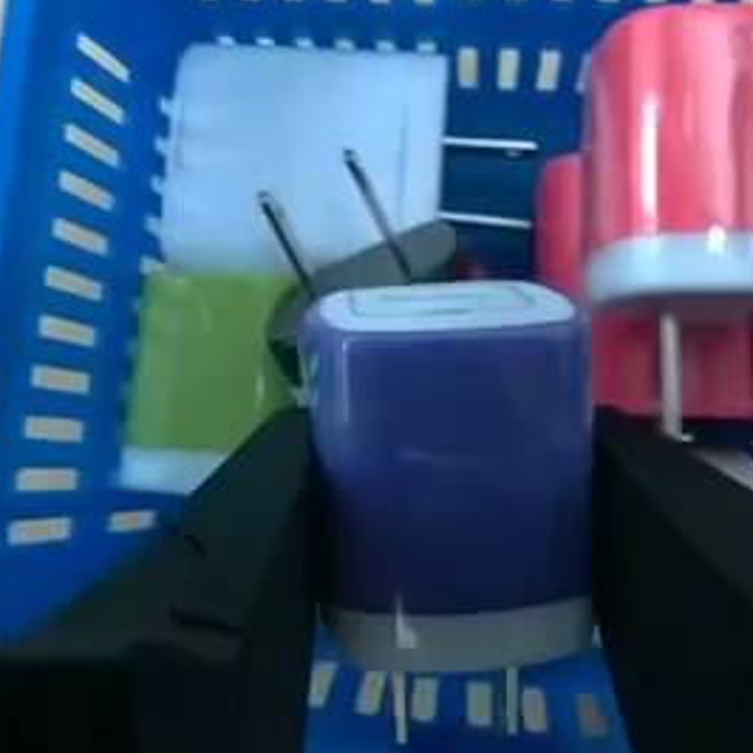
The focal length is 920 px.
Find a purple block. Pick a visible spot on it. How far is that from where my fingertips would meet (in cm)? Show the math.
Where the fingertips would meet: at (458, 443), depth ≈ 11.0 cm
Purple block: at (451, 400), depth ≈ 8.4 cm
Ahead = object depth − fingertip depth = 8.4 − 11.0 = -2.6 cm
Right of the fingertips ≈ -0.3 cm
Down from the fingertips ≈ -0.8 cm
Straight-line distance = √(ahead² + right² + down²) = √((-2.6)² + (-0.3)² + (-0.8)²) = 2.7 cm
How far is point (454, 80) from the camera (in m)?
0.146
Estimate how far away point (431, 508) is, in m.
0.084
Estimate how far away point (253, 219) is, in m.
0.135
